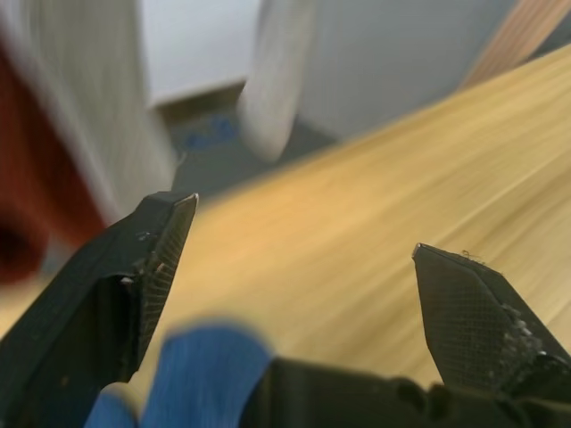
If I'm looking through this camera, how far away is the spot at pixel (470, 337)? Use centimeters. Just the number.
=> 7.7
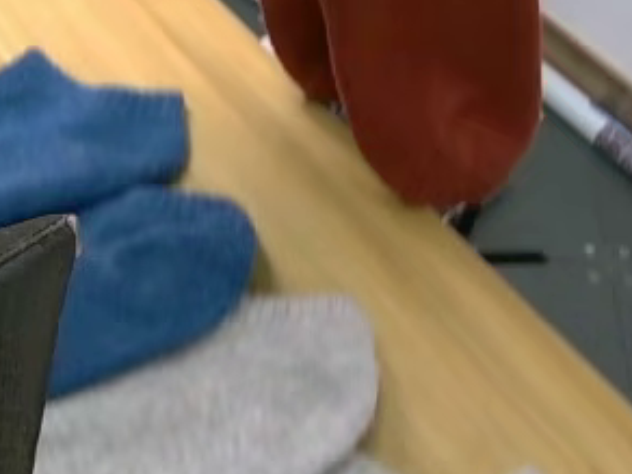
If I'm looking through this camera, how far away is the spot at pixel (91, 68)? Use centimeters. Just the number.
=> 38.4
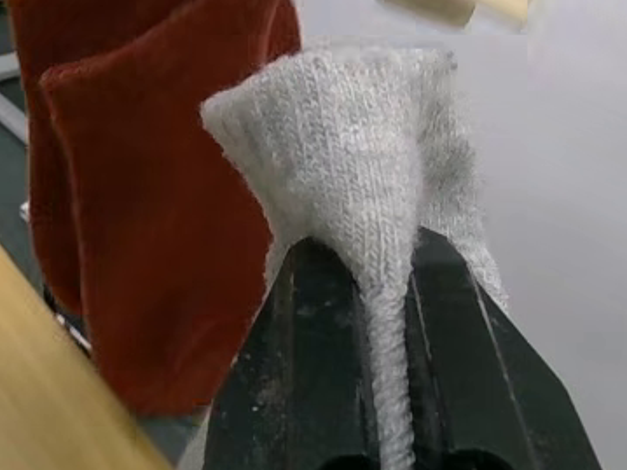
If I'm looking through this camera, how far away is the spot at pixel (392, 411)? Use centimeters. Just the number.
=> 6.8
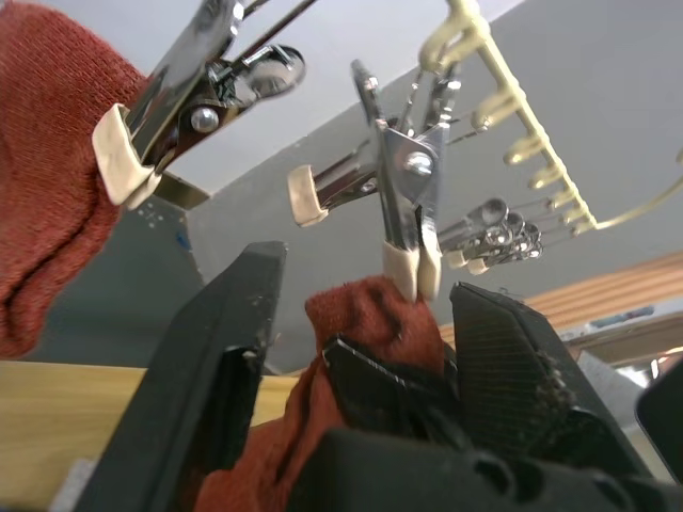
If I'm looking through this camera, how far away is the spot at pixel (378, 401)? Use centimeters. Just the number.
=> 9.3
